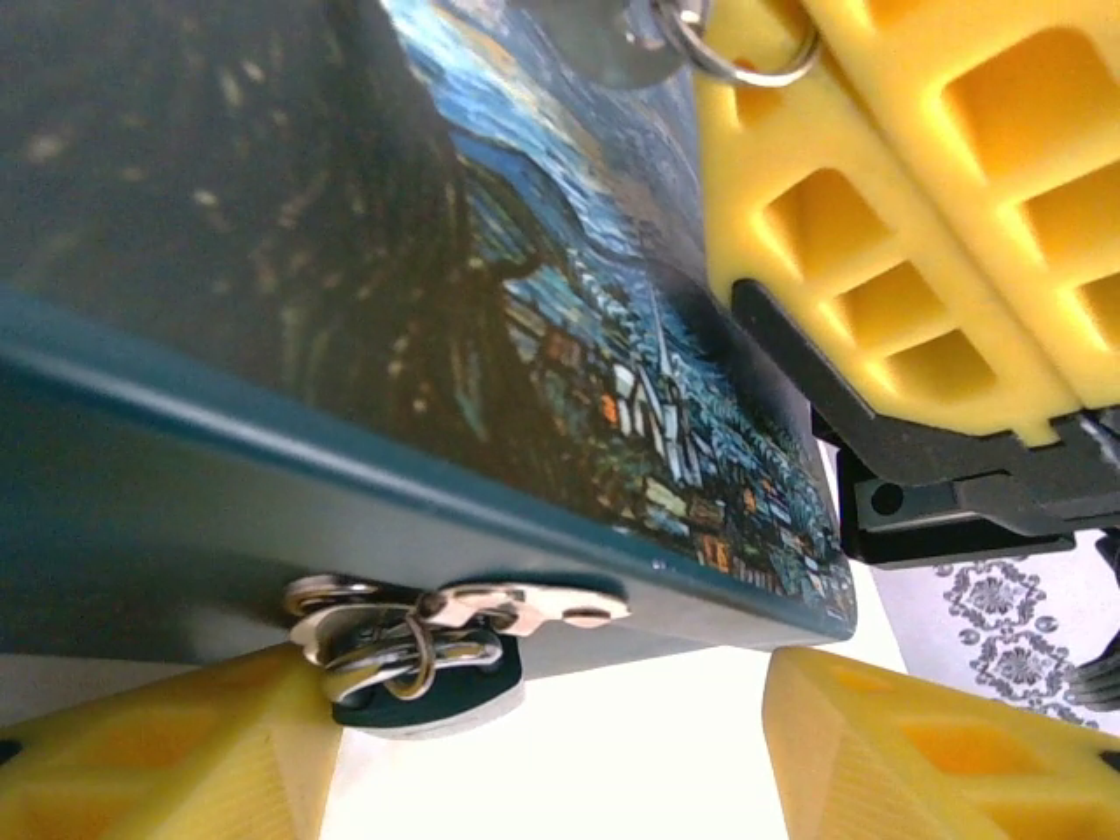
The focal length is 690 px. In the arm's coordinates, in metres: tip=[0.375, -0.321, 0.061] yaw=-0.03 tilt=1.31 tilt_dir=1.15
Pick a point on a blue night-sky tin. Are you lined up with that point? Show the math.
Blue night-sky tin: pixel (525, 315)
Going straight down, the gripper lands at: (554, 677)
Gap right in the picture ≈ -0.045 m
Gap up in the picture ≈ 0.013 m
Picture right, in the arm's axes = (cos(yaw), sin(yaw)) = (cos(-0.03), sin(-0.03)) = (1.000, -0.030)
Picture up, in the arm's axes = (-sin(yaw), cos(yaw)) = (0.030, 1.000)
Move = gap right * picture right + gap up * picture up = -0.045 * (1.000, -0.030) + 0.013 * (0.030, 1.000) = (-0.045, 0.014) m
Goal = tip + move = (0.375, -0.321) + (-0.045, 0.014) = (0.330, -0.307) m
Distance to move = sqrt((-0.045)^2 + 0.014^2) = 0.047 m
Lined up (within 0.02 m)? 0.047 >= 0.02, so no
